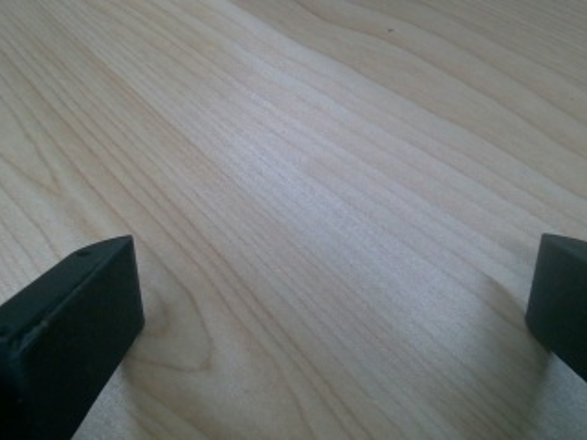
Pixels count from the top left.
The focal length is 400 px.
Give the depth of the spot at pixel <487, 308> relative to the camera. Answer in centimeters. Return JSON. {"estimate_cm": 12.7}
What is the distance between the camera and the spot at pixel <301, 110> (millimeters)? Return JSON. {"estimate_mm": 160}
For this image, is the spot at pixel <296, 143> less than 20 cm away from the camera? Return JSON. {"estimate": true}
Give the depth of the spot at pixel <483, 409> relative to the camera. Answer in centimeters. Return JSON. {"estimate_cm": 11.4}
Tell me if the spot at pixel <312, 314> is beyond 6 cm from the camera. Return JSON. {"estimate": true}
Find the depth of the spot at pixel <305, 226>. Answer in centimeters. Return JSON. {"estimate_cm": 13.8}
